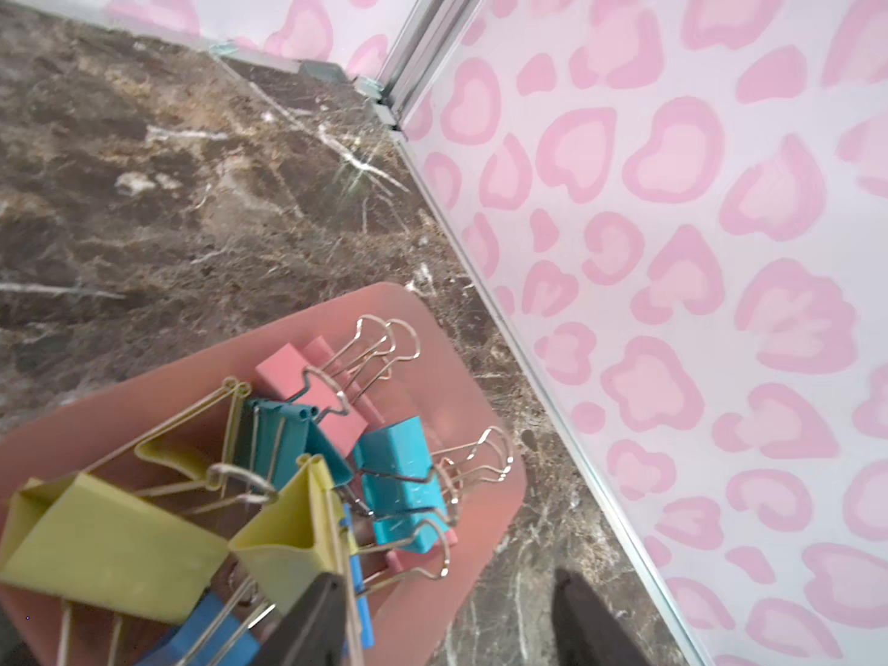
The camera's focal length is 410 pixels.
[request] How do I get my jaws over to the marble? Need all three directions.
[reply] 15.2 cm to the left, 6.4 cm up and 13.9 cm forward
[request] Is the gripper going to be short of the blue clip at [412, 486] even after moving 10 cm in the direction it points?
[reply] no
[request] Align with the blue clip at [412, 486]: left or right?
[reply] left
